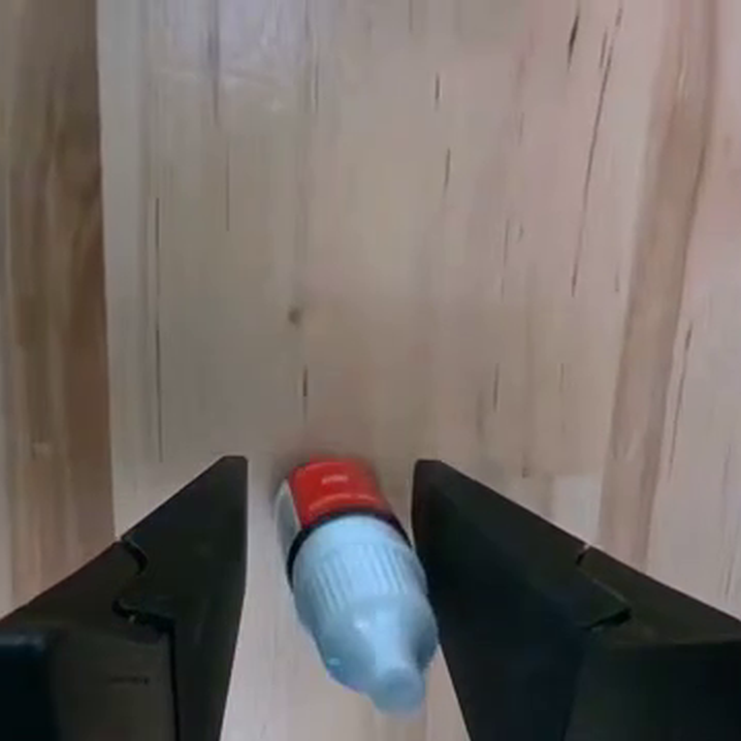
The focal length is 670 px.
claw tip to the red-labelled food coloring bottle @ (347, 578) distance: 2.4 centimeters
